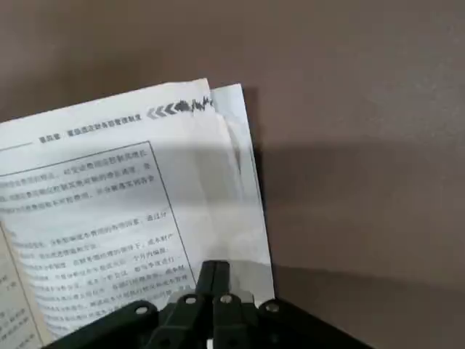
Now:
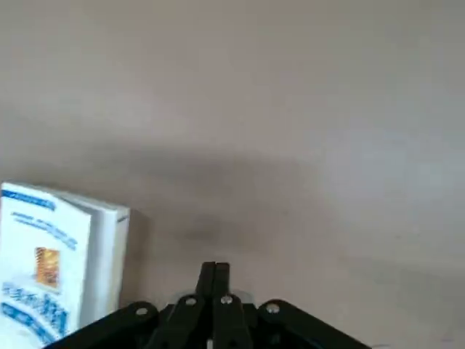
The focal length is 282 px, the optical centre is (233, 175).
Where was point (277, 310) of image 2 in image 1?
on the gripper
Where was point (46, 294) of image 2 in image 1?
hidden
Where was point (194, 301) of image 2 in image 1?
on the gripper
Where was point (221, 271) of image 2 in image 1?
on the gripper
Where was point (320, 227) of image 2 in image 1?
out of view
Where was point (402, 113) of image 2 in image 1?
out of view
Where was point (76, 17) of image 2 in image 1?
out of view
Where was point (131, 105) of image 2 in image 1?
out of view
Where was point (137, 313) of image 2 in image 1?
on the gripper
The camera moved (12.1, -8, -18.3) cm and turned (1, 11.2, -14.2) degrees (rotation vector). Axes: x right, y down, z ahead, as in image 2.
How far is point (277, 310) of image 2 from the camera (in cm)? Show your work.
Same point in image 1: it moves with the camera, so can't triangulate
Depth by eye ≈ 9.9 cm
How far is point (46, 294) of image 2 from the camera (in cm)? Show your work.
Same point in image 1: hidden, so can't triangulate
Depth by eye ≈ 31.9 cm
